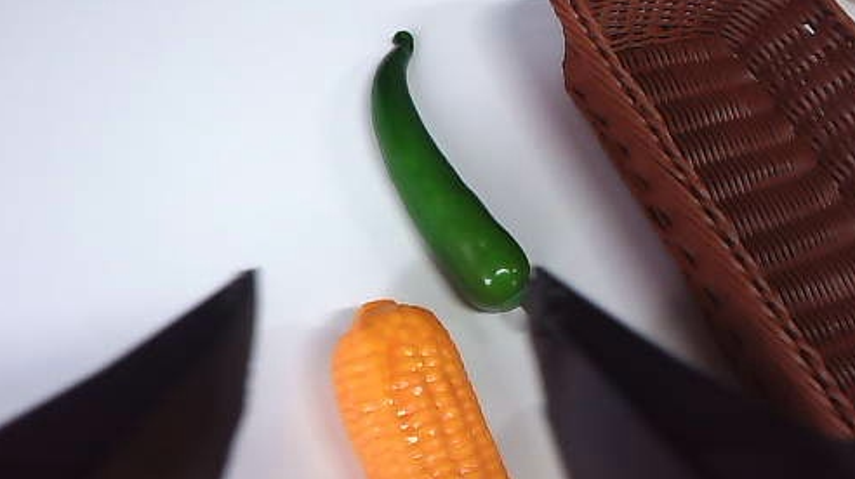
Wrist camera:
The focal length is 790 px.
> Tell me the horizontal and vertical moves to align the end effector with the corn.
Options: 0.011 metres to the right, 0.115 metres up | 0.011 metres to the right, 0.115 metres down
0.011 metres to the right, 0.115 metres down
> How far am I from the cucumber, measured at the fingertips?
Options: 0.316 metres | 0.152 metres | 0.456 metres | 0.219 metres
0.219 metres
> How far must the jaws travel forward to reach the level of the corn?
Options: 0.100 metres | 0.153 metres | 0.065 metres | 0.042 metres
0.100 metres
